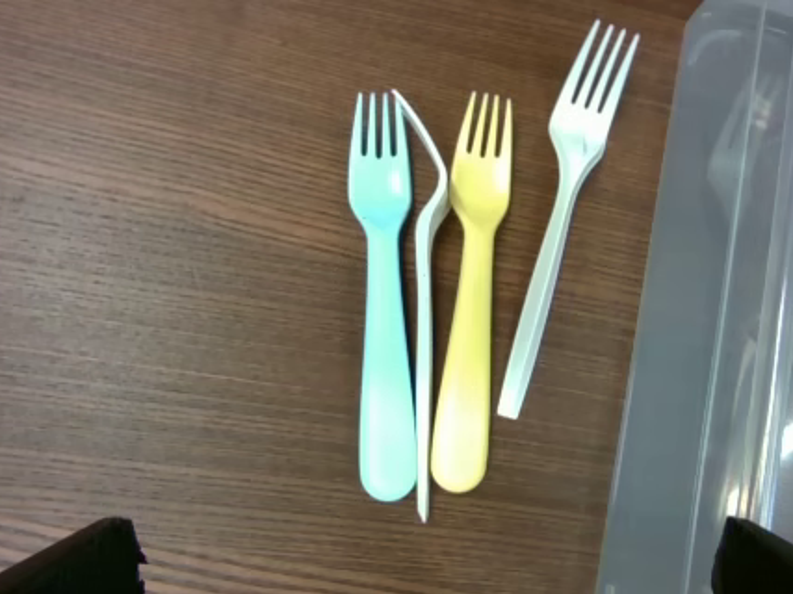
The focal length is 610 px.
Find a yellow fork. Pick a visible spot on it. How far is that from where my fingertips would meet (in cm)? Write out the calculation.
Where the fingertips would meet: at (423, 549), depth ≈ 9.5 cm
Yellow fork: at (480, 173), depth ≈ 24.9 cm
Forward = object depth - fingertip depth = 24.9 - 9.5 = 15.4 cm
Right of the fingertips ≈ 2.2 cm
Down from the fingertips ≈ -10.1 cm
Straight-line distance = √(forward² + right² + down²) = √(15.4² + 2.2² + (-10.1)²) = 18.5 cm
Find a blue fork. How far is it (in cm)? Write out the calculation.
Location: (381, 175)
Edges: (378, 125), (384, 500)
Apparent size = √((384 - 378)² + (500 - 125)²) = 375 px
Actual size ≈ 15.1 cm
Depth = focal length · actual size / apparent size = 610 · 15.1 / 375 = 24.6 cm
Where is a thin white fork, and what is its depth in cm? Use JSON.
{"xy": [584, 112], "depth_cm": 26.1}
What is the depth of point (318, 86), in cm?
24.8
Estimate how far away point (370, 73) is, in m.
0.25
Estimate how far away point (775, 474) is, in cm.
25.9
